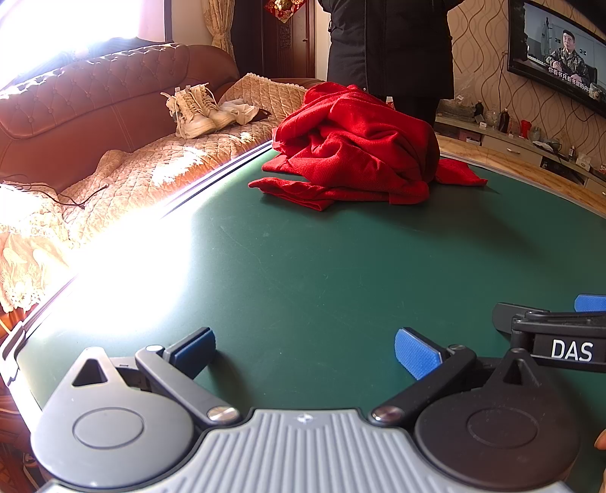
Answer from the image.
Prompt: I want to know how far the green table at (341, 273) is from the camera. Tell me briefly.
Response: Roughly 21.3 cm from the viewpoint.

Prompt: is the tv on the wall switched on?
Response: Yes, it's showing a picture of a person.

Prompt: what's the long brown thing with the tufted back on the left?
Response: It's a brown sofa with a quilted cover over the seat.

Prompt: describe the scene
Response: A gripper with blue-tipped jaws faces a green tabletop with a crumpled red cloth near the far edge. A person in dark clothes stands behind the table, with a brown sofa on the left holding a pair of light shoes. On the right there's a wall-mounted TV above a low cabinet with assorted items on it.

